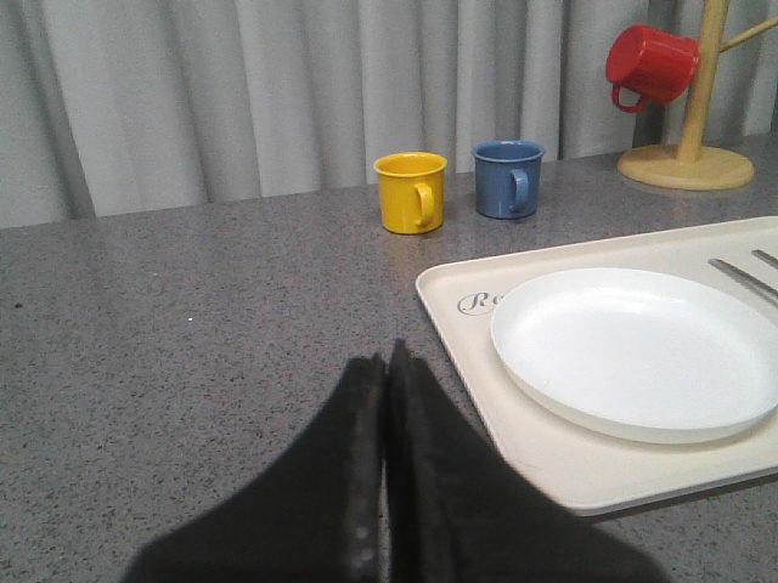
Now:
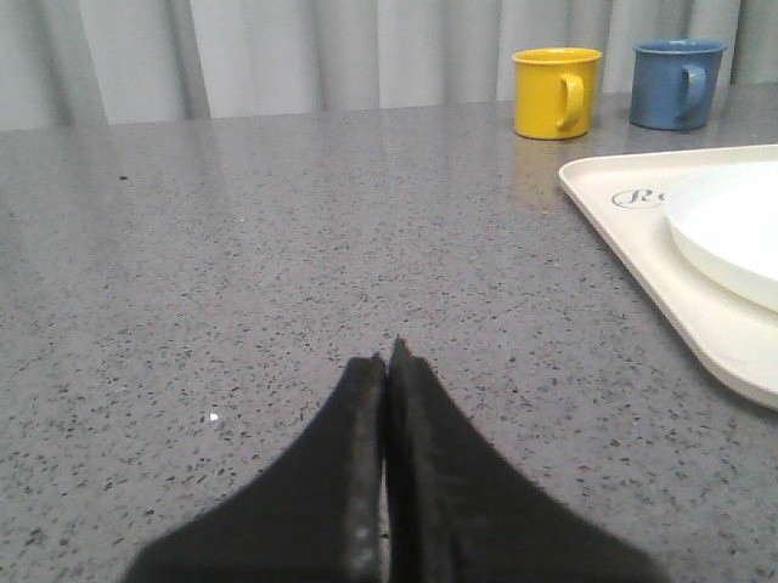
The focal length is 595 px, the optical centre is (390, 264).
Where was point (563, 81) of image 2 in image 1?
[417, 191]
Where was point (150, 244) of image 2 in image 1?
[60, 390]
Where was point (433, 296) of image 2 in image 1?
hidden
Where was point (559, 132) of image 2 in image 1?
[419, 229]
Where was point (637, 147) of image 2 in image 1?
[480, 242]
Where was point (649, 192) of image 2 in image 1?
[486, 295]
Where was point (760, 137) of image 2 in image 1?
[574, 225]
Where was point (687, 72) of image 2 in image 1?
[514, 177]
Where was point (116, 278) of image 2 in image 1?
[35, 434]
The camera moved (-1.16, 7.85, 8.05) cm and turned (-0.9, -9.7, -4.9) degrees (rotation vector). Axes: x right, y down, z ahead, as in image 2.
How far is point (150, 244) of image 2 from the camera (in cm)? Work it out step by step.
In image 1: (60, 390)
Lens distortion: small
Corrected for the turn = (60, 390) rotated by (0.9, 9.7, 4.9) degrees = (174, 349)
Shift in y = 349 - 244 = 105 px
Pixels from centre = 349 - 264 = 85 px
Depth = (focal length * move down - pixels from centre * move ahead) / shift = (595 * 7.85 - 85 * 8.05) / 105 = (4670.75 - 684.25) / 105 = 3986.5 / 105 = 38.0 cm
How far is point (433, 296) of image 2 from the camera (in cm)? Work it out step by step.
In image 1: hidden, so can't triangulate
Estimated depth ~ 30.1 cm
